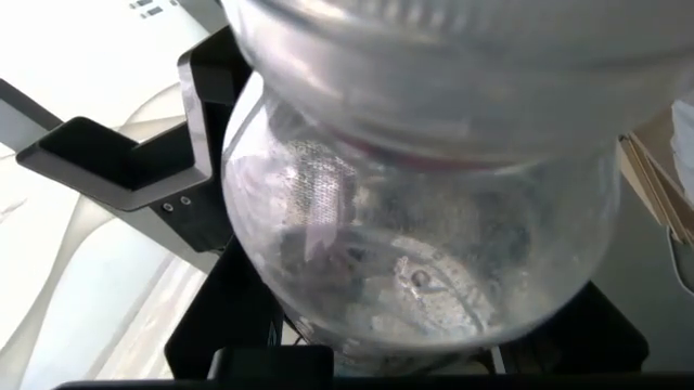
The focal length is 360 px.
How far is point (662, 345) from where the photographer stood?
959 millimetres

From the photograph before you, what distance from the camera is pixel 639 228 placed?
121.8cm

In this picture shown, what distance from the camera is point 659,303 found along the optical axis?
3.364 feet

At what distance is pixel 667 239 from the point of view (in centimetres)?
113.0

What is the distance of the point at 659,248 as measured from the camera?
1128 millimetres

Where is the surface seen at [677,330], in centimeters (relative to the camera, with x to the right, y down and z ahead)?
(89.6, 37.5, 96.0)

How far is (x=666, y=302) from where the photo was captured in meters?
1.017

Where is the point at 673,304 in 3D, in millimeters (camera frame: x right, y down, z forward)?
(927, 318, 1001)

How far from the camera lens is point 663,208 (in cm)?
96.8

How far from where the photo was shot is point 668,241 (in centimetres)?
112.4

